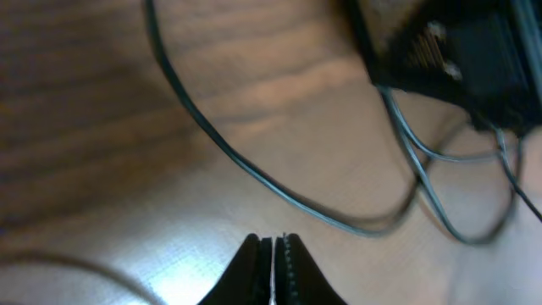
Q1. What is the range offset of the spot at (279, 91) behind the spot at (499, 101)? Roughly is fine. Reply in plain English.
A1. The depth of the spot at (279, 91) exceeds that of the spot at (499, 101) by 5 centimeters.

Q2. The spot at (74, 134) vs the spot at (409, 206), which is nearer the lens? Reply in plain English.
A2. Comparing the spot at (74, 134) with the spot at (409, 206), the nearer to the camera is the spot at (74, 134).

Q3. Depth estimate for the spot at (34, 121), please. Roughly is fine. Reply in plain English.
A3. The spot at (34, 121) sits 11 centimeters from the camera.

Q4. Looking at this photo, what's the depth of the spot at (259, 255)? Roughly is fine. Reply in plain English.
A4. The camera's distance to the spot at (259, 255) comes out to 8 centimeters.

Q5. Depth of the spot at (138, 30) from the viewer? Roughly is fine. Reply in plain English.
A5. Looking through the camera, the spot at (138, 30) is about 13 centimeters away.

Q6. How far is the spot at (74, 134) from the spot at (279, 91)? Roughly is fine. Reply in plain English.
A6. The 3D distance between the spot at (74, 134) and the spot at (279, 91) comes to 10 centimeters.

